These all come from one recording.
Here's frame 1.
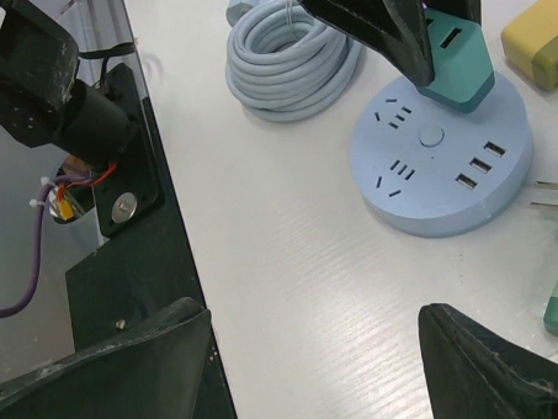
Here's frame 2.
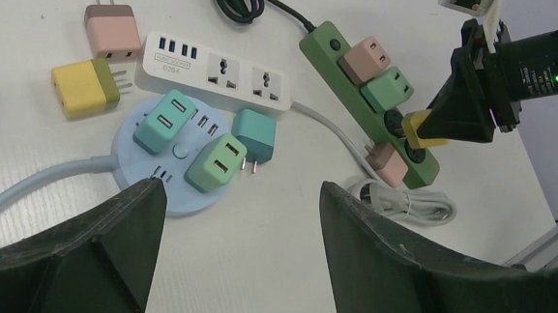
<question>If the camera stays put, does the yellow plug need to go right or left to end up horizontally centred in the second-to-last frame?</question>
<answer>left</answer>
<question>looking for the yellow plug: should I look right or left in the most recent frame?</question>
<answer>left</answer>
